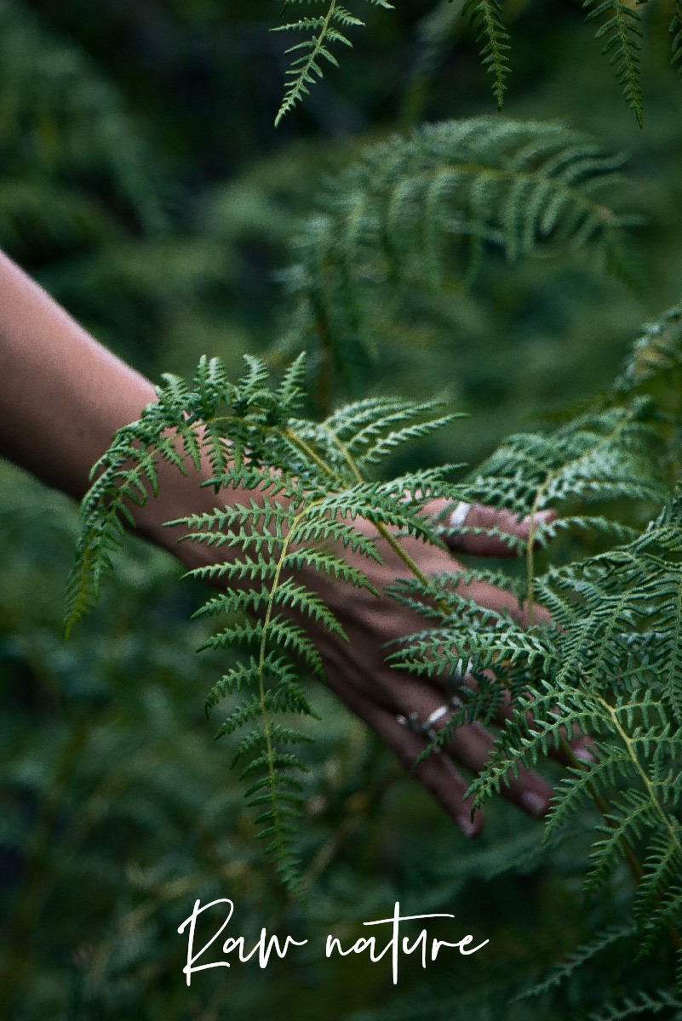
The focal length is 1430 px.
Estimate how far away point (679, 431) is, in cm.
64.1
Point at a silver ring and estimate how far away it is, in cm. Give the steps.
Pixel: (430, 721)
Endpoints: (409, 729), (462, 704)
Span in pixels = √((462 - 409)² + (729 - 704)²) = 59 px
True span ≈ 2.4 cm
Depth = focal length × true span / span in pixels = 1430 × 2.4 / 59 = 58.2 cm
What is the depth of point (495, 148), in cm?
74.8
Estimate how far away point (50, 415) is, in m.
0.581
